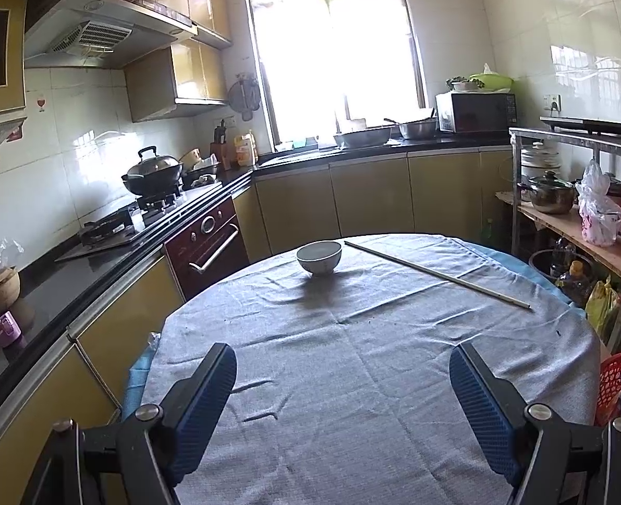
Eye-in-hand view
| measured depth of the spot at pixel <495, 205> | 161 centimetres. |
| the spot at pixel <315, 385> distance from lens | 45 centimetres. |
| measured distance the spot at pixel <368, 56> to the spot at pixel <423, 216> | 126 centimetres. |
